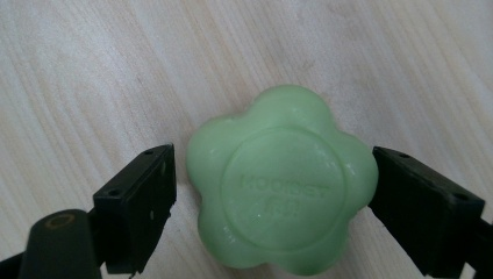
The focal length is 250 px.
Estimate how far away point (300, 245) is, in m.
0.079
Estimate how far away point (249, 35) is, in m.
0.108
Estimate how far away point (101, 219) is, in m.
0.062
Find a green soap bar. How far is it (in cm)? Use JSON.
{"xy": [283, 172], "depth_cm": 7.7}
